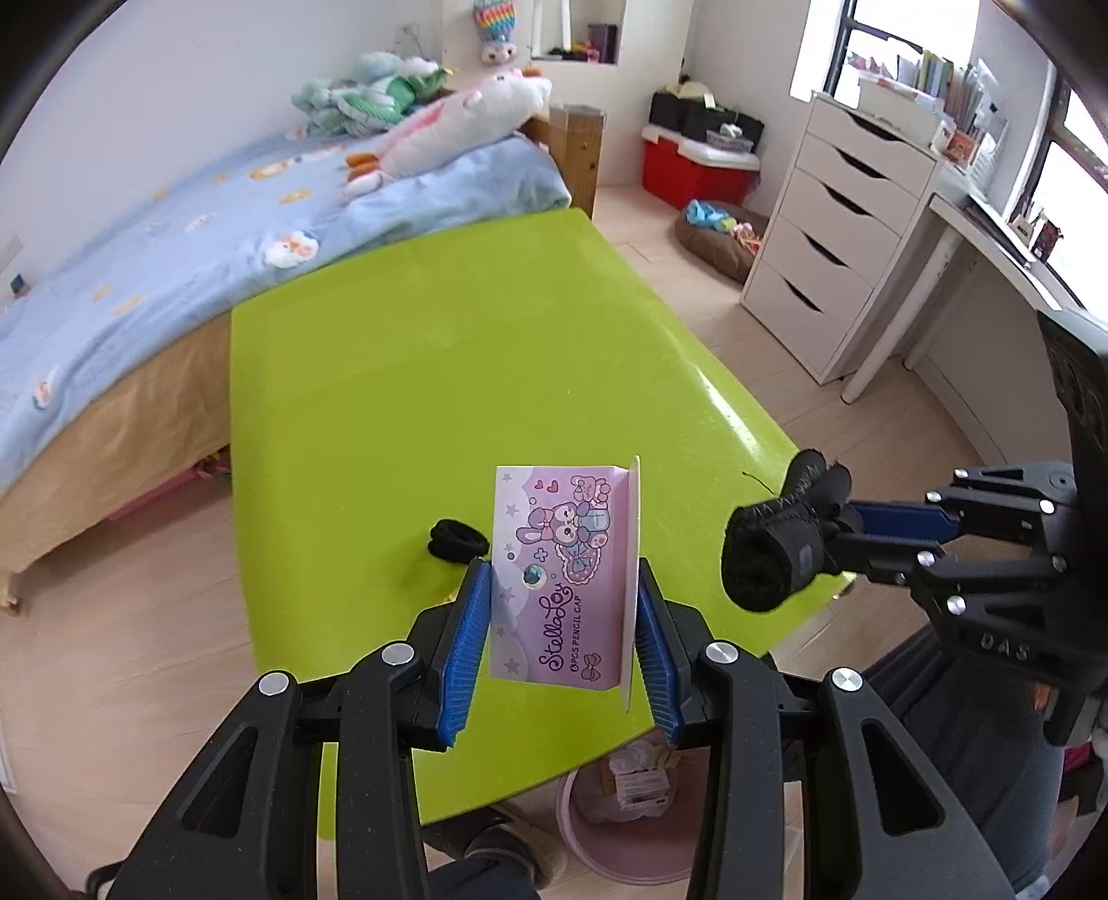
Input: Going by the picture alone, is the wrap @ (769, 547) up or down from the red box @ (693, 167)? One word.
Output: down
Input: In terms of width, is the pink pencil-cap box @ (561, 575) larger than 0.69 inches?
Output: yes
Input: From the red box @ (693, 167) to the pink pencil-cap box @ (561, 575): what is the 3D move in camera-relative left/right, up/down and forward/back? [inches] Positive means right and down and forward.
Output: [-19.7, 45.4, -44.7]
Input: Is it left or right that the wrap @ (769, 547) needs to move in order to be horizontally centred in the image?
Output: left
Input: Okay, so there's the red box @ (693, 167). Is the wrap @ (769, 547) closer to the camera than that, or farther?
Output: closer
